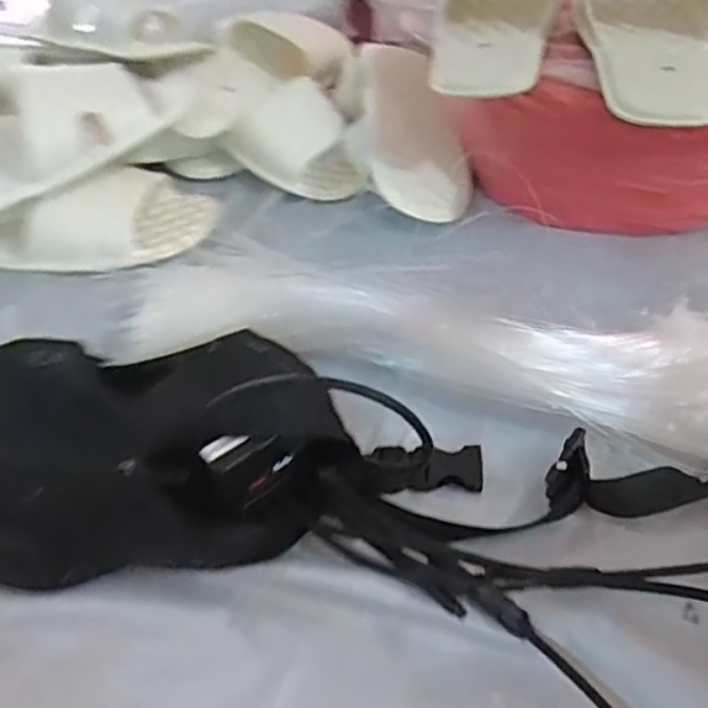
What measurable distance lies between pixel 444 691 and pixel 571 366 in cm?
19.4

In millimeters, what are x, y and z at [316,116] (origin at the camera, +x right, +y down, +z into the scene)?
(-34, -218, 662)

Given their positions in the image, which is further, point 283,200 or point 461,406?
point 283,200

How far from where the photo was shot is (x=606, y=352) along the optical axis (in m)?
0.441

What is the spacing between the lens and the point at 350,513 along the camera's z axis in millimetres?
395

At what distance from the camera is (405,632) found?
1.191 ft

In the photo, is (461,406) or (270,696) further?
(461,406)

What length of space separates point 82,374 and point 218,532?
6.04 inches

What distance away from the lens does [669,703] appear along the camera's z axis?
1.090ft

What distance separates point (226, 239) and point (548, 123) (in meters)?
0.274

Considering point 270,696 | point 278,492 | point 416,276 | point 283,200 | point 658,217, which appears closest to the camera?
point 270,696

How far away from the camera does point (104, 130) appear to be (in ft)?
1.837

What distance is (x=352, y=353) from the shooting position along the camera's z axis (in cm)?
47.2

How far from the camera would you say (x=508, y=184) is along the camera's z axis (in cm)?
62.2

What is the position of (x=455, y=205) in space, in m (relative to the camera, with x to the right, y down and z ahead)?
(0.086, -0.126, 0.609)

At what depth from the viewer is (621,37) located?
54.0 cm

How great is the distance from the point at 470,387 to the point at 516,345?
0.038 metres

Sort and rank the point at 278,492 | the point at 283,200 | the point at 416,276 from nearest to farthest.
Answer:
1. the point at 278,492
2. the point at 416,276
3. the point at 283,200

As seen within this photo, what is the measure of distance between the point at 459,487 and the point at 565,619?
96mm

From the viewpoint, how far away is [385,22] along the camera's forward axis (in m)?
0.951

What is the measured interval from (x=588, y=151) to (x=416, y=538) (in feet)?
1.093

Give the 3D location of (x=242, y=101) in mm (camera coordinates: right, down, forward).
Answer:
(-103, -233, 667)

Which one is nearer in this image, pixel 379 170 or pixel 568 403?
pixel 568 403
